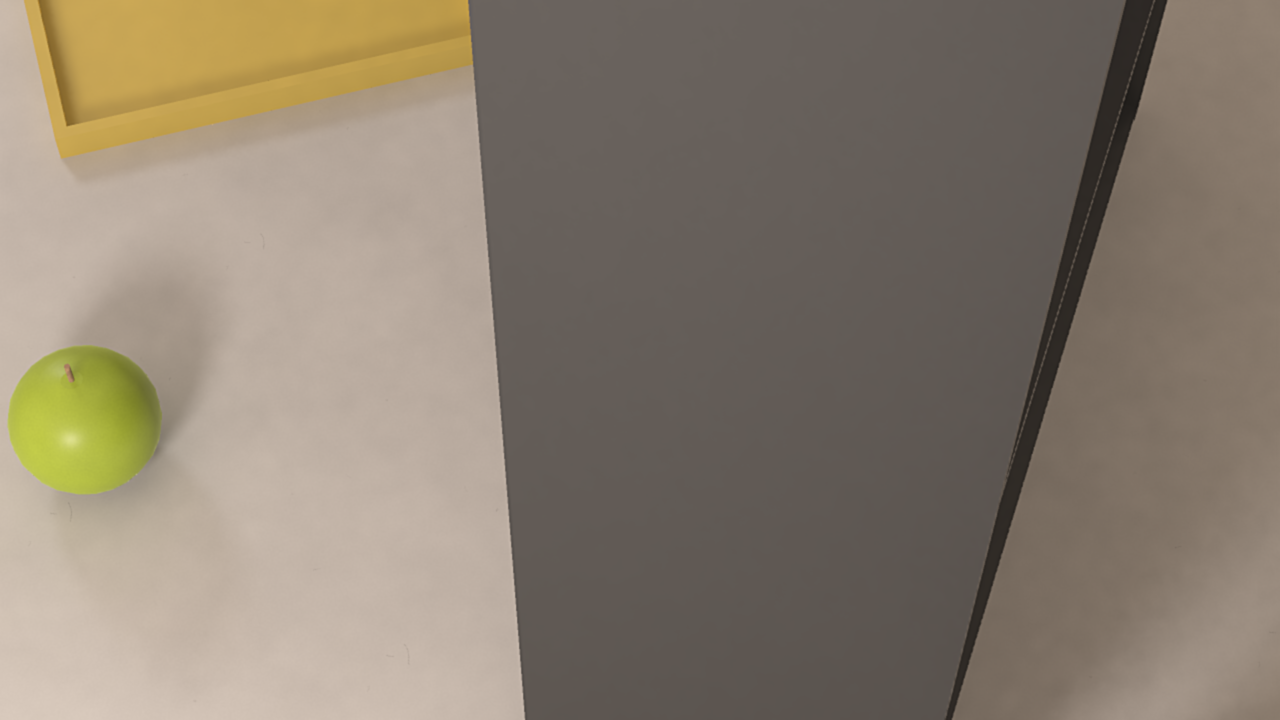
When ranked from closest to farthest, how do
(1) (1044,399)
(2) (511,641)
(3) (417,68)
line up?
(2) (511,641), (1) (1044,399), (3) (417,68)

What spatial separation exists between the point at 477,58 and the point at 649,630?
0.898ft

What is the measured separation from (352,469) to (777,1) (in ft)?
1.721

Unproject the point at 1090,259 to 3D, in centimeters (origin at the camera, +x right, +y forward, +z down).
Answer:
(21.1, 106.8, -4.7)

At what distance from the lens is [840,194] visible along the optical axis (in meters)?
0.573

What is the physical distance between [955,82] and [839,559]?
0.728 feet

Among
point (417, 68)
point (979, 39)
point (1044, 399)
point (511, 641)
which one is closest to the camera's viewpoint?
point (979, 39)

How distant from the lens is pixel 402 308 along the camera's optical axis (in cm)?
106.1

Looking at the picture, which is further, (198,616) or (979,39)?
(198,616)

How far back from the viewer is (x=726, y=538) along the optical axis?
0.723m

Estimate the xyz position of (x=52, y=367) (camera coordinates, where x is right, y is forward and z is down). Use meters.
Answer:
(-0.249, 0.969, 0.003)

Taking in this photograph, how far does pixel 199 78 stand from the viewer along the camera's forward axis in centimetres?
114.0

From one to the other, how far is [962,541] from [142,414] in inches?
16.81

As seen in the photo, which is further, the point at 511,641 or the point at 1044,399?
the point at 1044,399

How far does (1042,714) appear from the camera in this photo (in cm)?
94.2

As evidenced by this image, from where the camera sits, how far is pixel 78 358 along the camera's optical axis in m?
0.972

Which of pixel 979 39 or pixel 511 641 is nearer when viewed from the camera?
pixel 979 39

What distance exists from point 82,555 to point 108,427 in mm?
62

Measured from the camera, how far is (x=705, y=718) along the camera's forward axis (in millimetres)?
828

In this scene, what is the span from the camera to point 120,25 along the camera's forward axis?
3.809 ft

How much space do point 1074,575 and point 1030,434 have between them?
6.8 centimetres

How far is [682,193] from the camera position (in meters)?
0.594

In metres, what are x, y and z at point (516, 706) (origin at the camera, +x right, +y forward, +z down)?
(-0.051, 0.942, 0.143)
